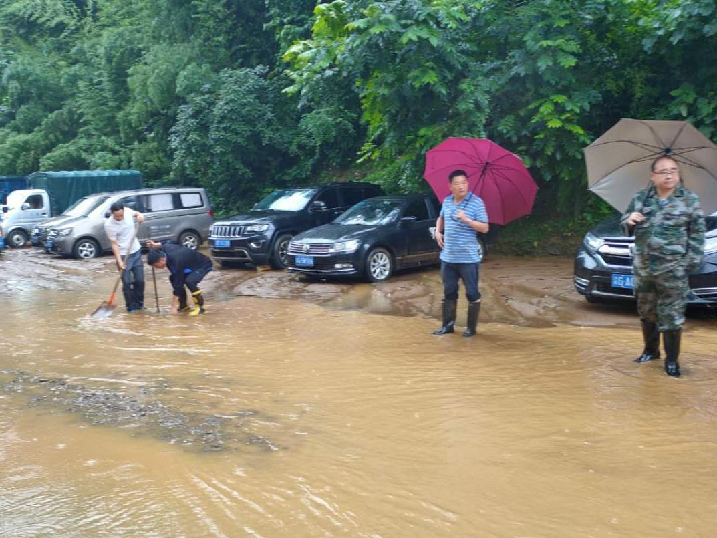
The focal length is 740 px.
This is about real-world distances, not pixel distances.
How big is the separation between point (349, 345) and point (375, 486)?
3.69 meters

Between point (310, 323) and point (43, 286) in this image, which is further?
point (43, 286)

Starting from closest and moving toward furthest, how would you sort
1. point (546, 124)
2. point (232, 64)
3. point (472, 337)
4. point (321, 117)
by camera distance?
point (472, 337), point (546, 124), point (321, 117), point (232, 64)

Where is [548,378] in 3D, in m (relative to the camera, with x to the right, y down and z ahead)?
(1.63, 0.94, 6.33)

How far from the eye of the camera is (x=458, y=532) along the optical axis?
358cm

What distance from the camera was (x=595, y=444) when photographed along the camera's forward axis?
467 centimetres

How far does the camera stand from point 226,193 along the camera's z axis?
2200 cm

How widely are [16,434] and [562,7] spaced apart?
1003cm

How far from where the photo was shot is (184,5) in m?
22.6

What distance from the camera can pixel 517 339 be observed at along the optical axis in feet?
26.1

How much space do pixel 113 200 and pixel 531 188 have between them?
12326 millimetres

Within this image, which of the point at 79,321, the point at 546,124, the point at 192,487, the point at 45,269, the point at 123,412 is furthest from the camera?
the point at 45,269

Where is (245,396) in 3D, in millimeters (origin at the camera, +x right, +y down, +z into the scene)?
(-921, 1041, 5963)

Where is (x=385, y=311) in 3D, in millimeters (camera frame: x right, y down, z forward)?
(369, 580, 9967)

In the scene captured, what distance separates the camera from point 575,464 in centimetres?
434

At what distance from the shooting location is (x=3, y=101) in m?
30.0

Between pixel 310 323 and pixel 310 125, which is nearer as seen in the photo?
pixel 310 323

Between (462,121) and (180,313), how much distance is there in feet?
18.1

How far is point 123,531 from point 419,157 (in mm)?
10501

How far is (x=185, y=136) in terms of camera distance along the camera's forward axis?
19922mm

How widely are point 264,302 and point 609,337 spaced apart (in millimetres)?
5156

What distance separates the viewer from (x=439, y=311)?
978cm
